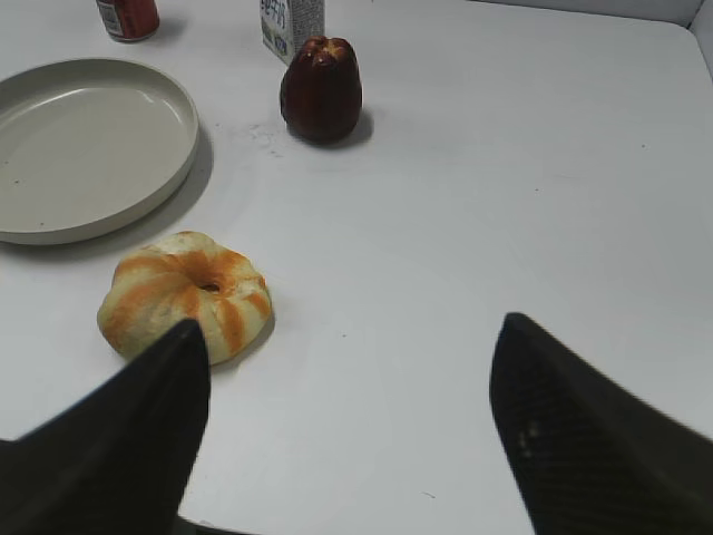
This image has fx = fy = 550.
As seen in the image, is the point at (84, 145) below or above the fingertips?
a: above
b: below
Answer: a: above
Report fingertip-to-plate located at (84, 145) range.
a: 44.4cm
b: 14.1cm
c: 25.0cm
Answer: a: 44.4cm
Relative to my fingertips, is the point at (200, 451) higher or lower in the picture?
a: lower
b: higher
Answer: a: lower
